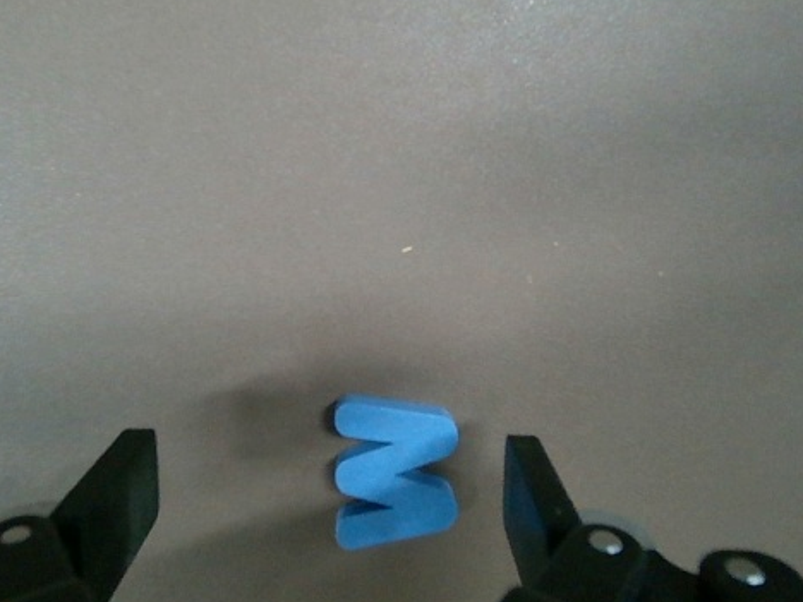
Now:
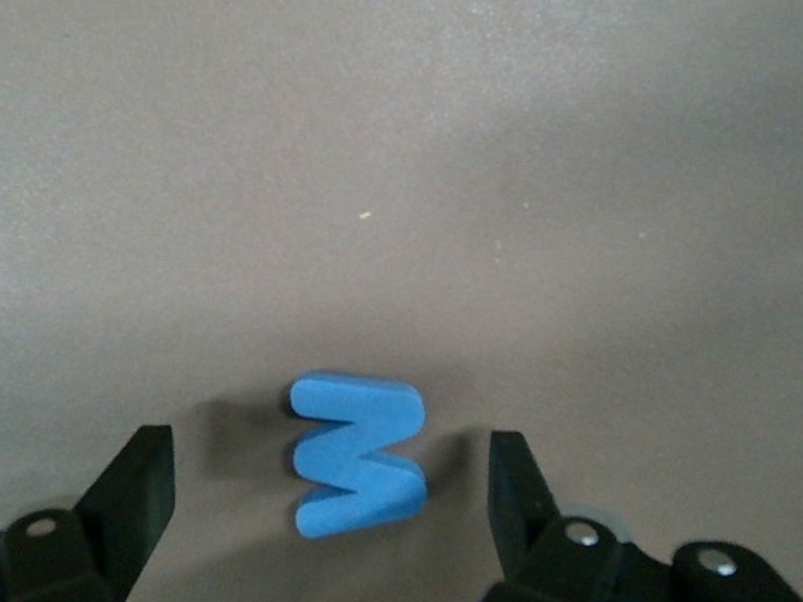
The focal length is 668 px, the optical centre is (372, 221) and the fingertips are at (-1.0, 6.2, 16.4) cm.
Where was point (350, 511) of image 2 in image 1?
[387, 525]
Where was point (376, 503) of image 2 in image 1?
[411, 518]
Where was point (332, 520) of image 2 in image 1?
[369, 533]
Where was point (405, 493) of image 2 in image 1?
[438, 509]
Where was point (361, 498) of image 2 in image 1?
[397, 513]
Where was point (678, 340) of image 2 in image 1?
[686, 342]
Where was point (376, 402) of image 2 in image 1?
[413, 424]
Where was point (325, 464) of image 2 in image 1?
[365, 481]
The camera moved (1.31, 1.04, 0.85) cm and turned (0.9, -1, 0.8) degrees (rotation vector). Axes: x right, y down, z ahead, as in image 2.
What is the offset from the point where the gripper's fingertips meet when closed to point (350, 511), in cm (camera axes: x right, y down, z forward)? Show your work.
Same point in image 1: (387, 525)
Lens distortion: small
Corrected for the turn = (387, 525) rotated by (-0.9, 1, -0.8) degrees = (403, 538)
Shift in x = 403 − 350 = 53 px
Pixels from centre = 403 − 372 = 31 px
Depth = (focal length × move right − pixels from centre × move ahead) ÷ shift = (668 × 1.31 − 31 × 0.85) ÷ 53 = (875.08 − 26.35) ÷ 53 = 848.73 ÷ 53 = 16.0 cm
Right of the camera = (x − centre x) × depth ÷ focal length = (350 − 372) × 16.0 ÷ 668 = -0.5 cm
Down from the camera = (y − centre y) × depth ÷ focal length = (511 − 221) × 16.0 ÷ 668 = 6.9 cm
From the fingertips = (right, down, depth) − fingertips = (-0.5, 6.9, 16.0) − (-1.0, 6.2, 16.4) = (0.5, 0.7, -0.4) cm
Between the fingers? yes
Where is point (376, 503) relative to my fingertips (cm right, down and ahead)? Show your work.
Same point in image 1: (411, 518)
Lens distortion: small
Corrected for the turn = (411, 518) rotated by (-0.9, 1, -0.8) degrees = (427, 530)
Shift in x = 427 − 376 = 51 px
Pixels from centre = 427 − 372 = 55 px
Depth = (focal length × move right − pixels from centre × move ahead) ÷ shift = (668 × 1.31 − 55 × 0.85) ÷ 51 = (875.08 − 46.75) ÷ 51 = 828.33 ÷ 51 = 16.2 cm
Right of the camera = (x − centre x) × depth ÷ focal length = (376 − 372) × 16.2 ÷ 668 = 0.1 cm
Down from the camera = (y − centre y) × depth ÷ focal length = (503 − 221) × 16.2 ÷ 668 = 6.8 cm
From the fingertips = (right, down, depth) − fingertips = (0.1, 6.8, 16.2) − (-1.0, 6.2, 16.4) = (1.1, 0.6, -0.2) cm
Between the fingers? yes
